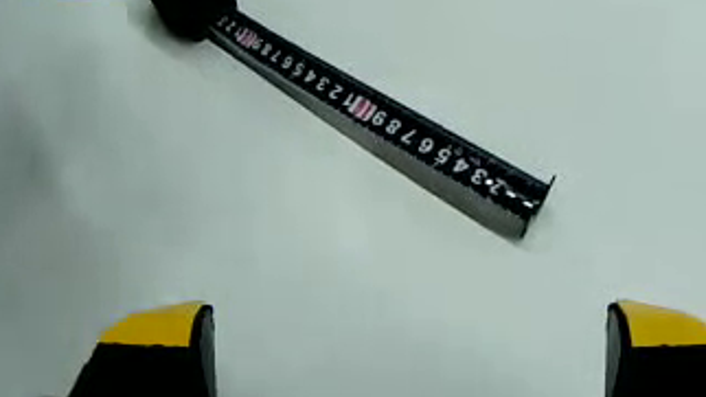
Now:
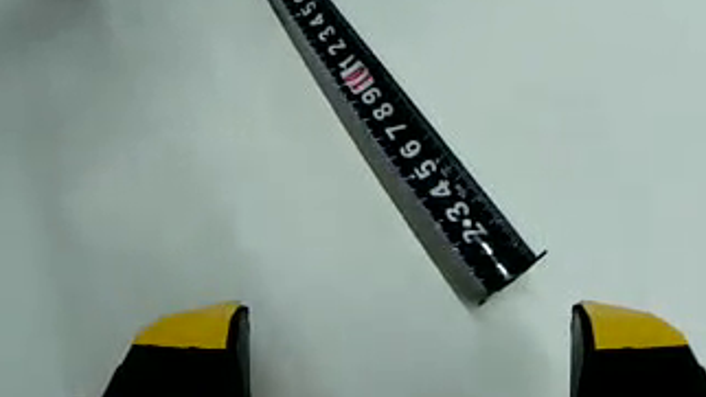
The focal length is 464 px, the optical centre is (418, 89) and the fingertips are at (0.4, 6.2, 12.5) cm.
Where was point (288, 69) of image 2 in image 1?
[299, 123]
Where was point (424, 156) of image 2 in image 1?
[438, 147]
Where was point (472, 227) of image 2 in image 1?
[494, 183]
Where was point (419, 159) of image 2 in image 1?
[435, 150]
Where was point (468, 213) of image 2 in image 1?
[487, 175]
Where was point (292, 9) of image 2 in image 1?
[285, 74]
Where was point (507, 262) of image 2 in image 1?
[530, 197]
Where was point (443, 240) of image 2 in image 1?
[478, 199]
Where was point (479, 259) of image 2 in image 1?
[510, 202]
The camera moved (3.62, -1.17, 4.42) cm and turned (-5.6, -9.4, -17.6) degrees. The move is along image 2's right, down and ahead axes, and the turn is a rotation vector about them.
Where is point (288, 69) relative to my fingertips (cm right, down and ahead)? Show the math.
In image 1: (299, 123)
Lens distortion: small
Corrected for the turn = (299, 123) rotated by (5.6, 9.4, 17.6) degrees = (379, 53)
Parallax in x = 379 − 288 = 91 px
Pixels from centre = 379 − 418 = -39 px
Depth = (focal length × move right − pixels from centre × move ahead) / parallax = (464 × 3.62 − (-39) × 4.42) / 91 = (1679.68 − (-172.38)) / 91 = 1852.06 / 91 = 20.4 cm
Right of the camera ≈ -5.9 cm
Down from the camera ≈ -0.9 cm
From the fingertips = (right, down, depth) − fingertips = (-5.9, -0.9, 20.4) − (0.4, 6.2, 12.5) = (-6.3, -7.1, 7.9) cm
Would the fingertips close on that exact spot? no
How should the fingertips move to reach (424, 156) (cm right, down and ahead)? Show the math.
In image 1: (438, 147)
Lens distortion: small
Corrected for the turn = (438, 147) rotated by (5.6, 9.4, 17.6) degrees = (502, 118)
Parallax in x = 502 − 424 = 78 px
Pixels from centre = 502 − 418 = 84 px
Depth = (focal length × move right − pixels from centre × move ahead) / parallax = (464 × 3.62 − 84 × 4.42) / 78 = (1679.68 − 371.28) / 78 = 1308.4 / 78 = 16.8 cm
Right of the camera = (x − centre x) × depth / focal length = (424 − 418) × 16.8 / 464 = 0.2 cm
Down from the camera = (y − centre y) × depth / focal length = (156 − 89) × 16.8 / 464 = 2.4 cm
From the fingertips = (right, down, depth) − fingertips = (0.2, 2.4, 16.8) − (0.4, 6.2, 12.5) = (-0.2, -3.8, 4.3) cm
Would the fingertips close on that exact spot? no
